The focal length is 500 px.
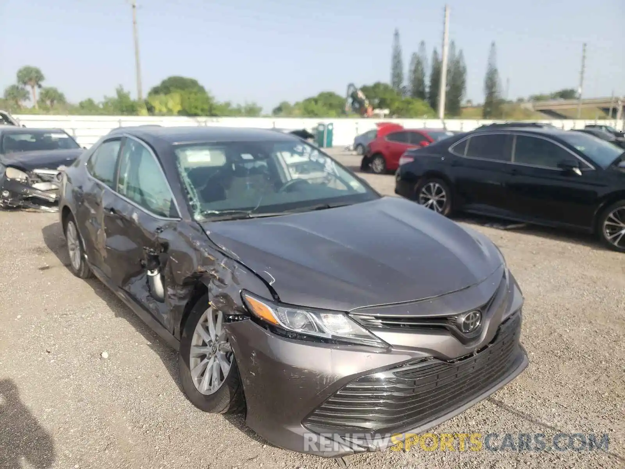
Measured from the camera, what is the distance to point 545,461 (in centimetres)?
247

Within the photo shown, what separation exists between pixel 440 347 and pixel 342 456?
0.67m

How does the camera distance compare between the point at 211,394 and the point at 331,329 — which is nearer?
the point at 331,329

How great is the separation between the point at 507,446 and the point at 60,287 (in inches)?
168

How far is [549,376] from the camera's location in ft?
10.6

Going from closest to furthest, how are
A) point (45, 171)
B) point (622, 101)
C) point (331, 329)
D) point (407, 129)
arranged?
point (331, 329) < point (45, 171) < point (407, 129) < point (622, 101)

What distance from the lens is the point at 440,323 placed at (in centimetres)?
224

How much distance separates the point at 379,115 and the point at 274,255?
51041mm

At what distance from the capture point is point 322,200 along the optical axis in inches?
137

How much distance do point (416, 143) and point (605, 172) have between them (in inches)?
370

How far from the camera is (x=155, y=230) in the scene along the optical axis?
3.19 meters

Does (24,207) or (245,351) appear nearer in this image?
(245,351)

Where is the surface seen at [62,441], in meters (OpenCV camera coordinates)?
(-1.33, 1.10, 2.65)

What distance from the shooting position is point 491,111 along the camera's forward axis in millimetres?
63344

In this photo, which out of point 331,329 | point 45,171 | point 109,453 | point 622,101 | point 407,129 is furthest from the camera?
point 622,101

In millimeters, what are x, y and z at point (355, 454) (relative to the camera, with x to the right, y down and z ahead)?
(196, 1007, 2277)

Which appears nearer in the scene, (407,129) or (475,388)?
(475,388)

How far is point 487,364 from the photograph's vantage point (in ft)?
8.13

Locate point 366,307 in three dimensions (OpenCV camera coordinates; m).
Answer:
(0.24, 0.32, 2.20)

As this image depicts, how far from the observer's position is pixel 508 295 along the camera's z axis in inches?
106

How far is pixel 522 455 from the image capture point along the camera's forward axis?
252 cm

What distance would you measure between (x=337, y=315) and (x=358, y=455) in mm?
843

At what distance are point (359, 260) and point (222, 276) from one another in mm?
708
